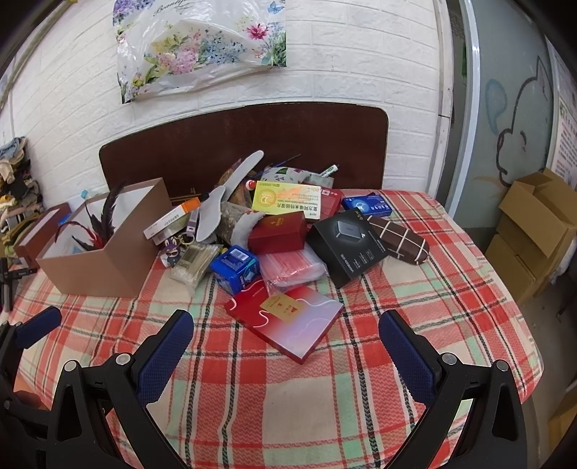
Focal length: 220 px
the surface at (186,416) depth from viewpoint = 18.1 cm
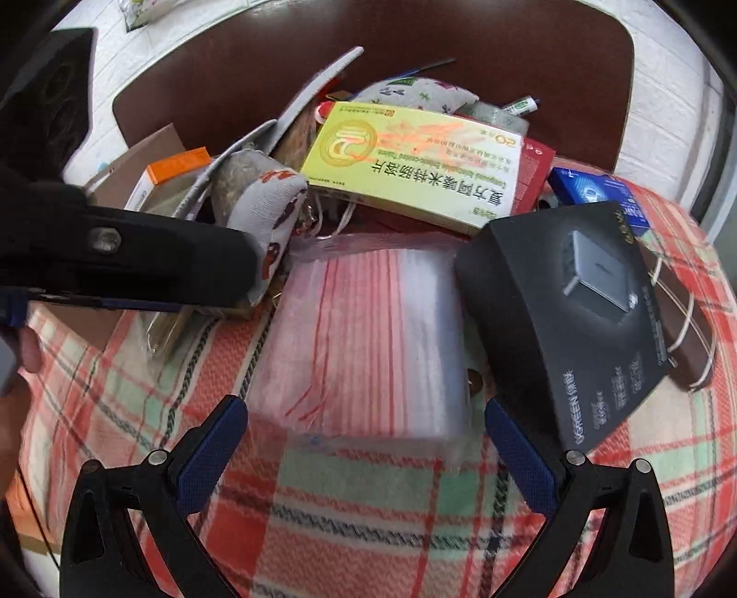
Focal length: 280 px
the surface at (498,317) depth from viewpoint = 10.7 cm
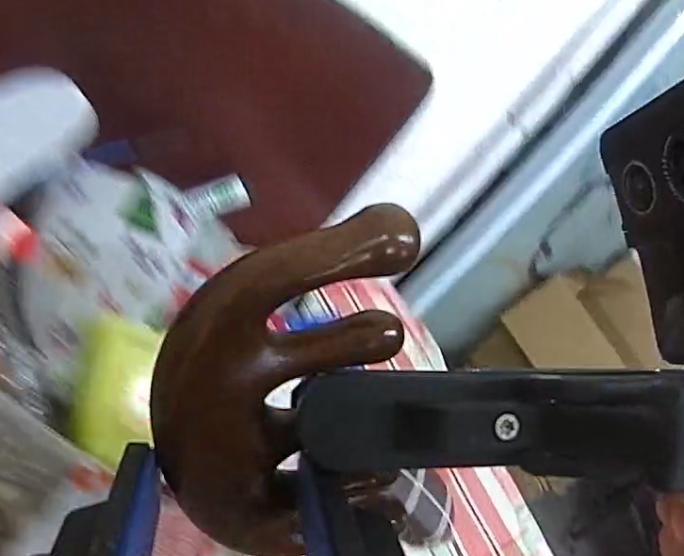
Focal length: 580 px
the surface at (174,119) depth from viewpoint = 36.9 cm
